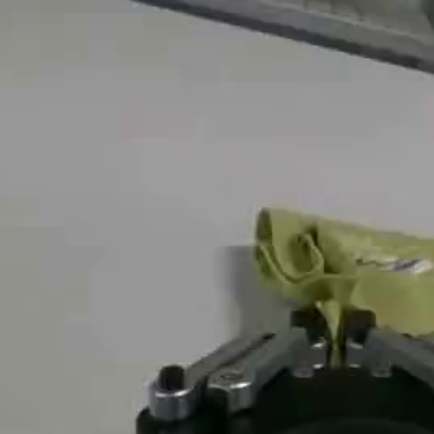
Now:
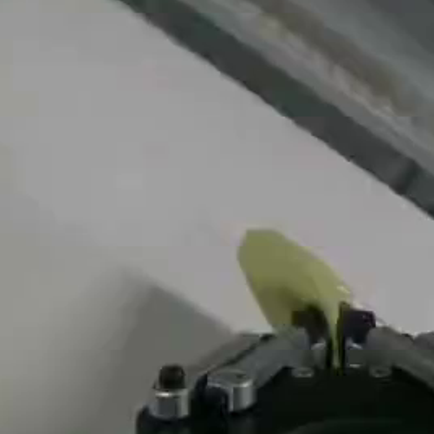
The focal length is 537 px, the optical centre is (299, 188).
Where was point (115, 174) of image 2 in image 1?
[0, 72]
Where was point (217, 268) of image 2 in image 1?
[110, 115]
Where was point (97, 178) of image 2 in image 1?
out of view
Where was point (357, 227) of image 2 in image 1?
[283, 76]
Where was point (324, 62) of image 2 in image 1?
out of view
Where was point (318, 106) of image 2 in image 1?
hidden
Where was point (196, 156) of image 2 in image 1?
[93, 52]
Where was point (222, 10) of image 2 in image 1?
out of view
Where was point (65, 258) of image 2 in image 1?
out of view
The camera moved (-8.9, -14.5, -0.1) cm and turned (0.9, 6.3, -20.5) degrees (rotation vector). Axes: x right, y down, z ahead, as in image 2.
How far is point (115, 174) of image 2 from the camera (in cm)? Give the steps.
Same point in image 1: (0, 72)
Lens distortion: small
Corrected for the turn = (0, 72) rotated by (-0.9, -6.3, 20.5) degrees = (-16, -41)
Disparity in y = -41 - 174 = -215 px
Pixels from centre = -41 - 188 = -229 px
Depth = (focal length × move down - pixels from centre × move ahead) / disparity = (537 × (-14.5) - (-229) × (-0.1)) / (-215) = (-7786.5 - 22.9) / (-215) = -7809.4 / (-215) = 36.3 cm
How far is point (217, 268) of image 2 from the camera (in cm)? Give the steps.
Same point in image 1: (110, 115)
Lens distortion: small
Corrected for the turn = (110, 115) rotated by (-0.9, -6.3, 20.5) degrees = (81, 46)
Disparity in y = 46 - 268 = -222 px
Pixels from centre = 46 - 188 = -142 px
Depth = (focal length × move down - pixels from centre × move ahead) / disparity = (537 × (-14.5) - (-142) × (-0.1)) / (-222) = (-7786.5 - 14.2) / (-222) = -7800.7 / (-222) = 35.1 cm
